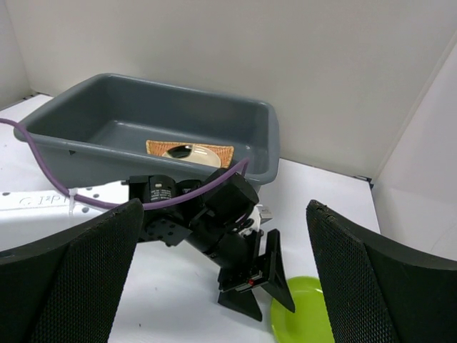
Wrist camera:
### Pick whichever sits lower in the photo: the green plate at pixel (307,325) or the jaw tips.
The green plate at pixel (307,325)

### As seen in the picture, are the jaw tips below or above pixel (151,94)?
Below

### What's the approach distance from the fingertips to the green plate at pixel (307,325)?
About 1.5 cm

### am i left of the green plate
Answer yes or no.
Yes

